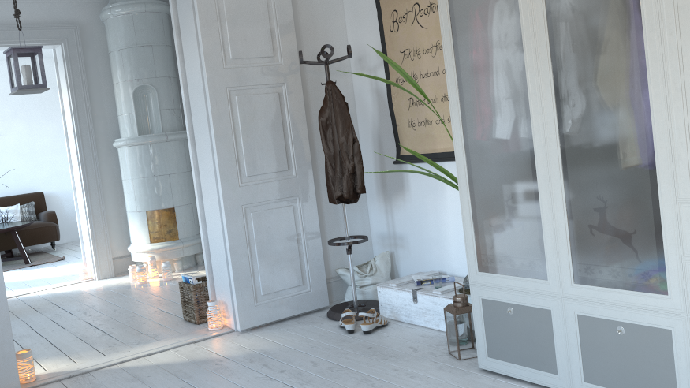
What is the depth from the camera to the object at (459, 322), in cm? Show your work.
Edge pixels: (455, 293), (462, 360)
Real size parallel to the image plane ≈ 32.0 cm
Size in pixels = √((462 − 455)² + (360 − 293)²) = 67 px
Focal length ≈ 700 px
Distance from the camera = focal length × real size ÷ size in pixels = 700 × 32.0 ÷ 67 = 334.3 cm
